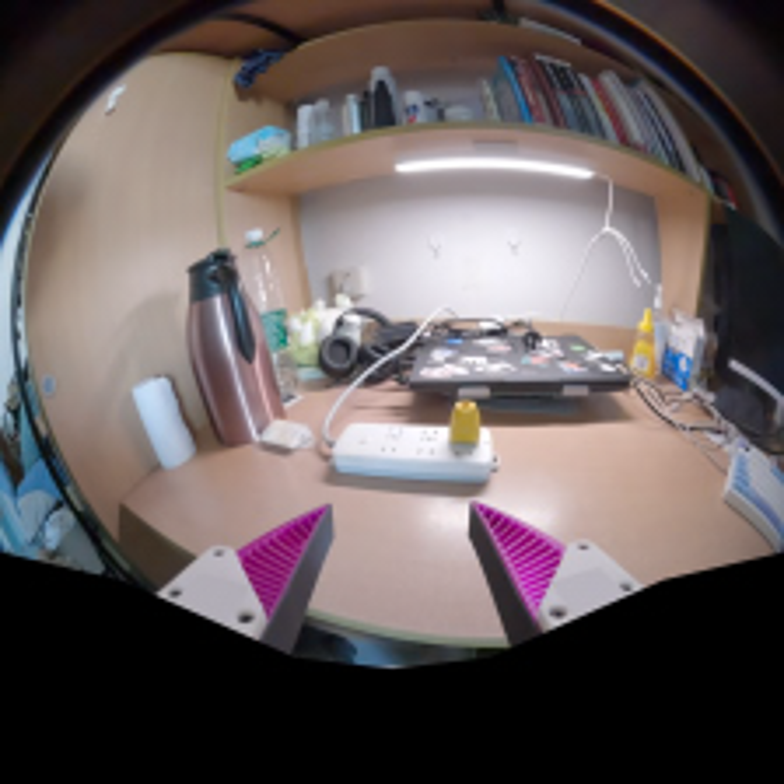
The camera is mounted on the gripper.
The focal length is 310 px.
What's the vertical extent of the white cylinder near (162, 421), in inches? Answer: 4.9 in
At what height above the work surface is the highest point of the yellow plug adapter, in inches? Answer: 3.0 in
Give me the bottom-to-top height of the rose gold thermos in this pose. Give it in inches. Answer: 10.3 in
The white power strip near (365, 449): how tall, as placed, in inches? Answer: 1.2 in
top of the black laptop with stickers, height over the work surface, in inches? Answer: 2.5 in
